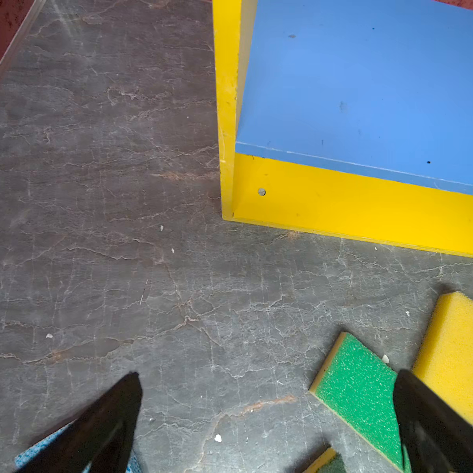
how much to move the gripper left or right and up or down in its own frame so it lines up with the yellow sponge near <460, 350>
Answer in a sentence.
Move 0.209 m to the right and 0.146 m down.
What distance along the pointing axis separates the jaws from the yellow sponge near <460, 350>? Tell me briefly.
Roughly 0.141 m ahead of the tips.
